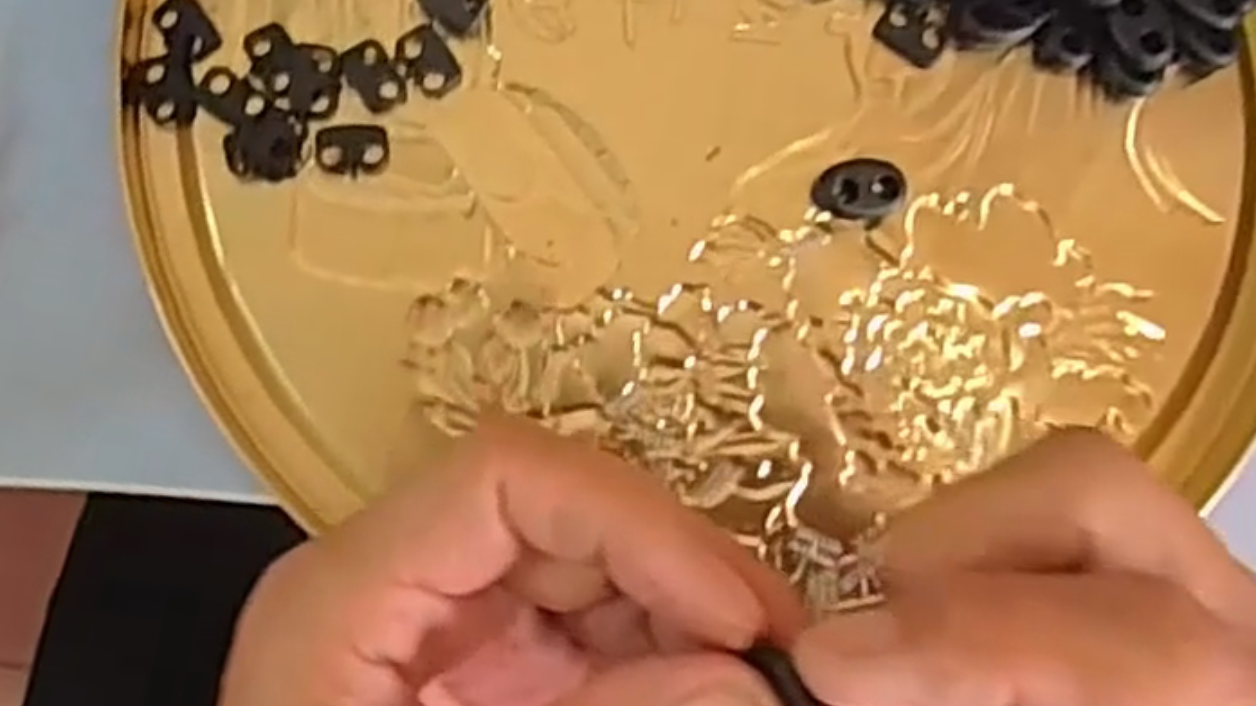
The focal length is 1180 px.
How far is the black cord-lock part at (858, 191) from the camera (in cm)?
29.8
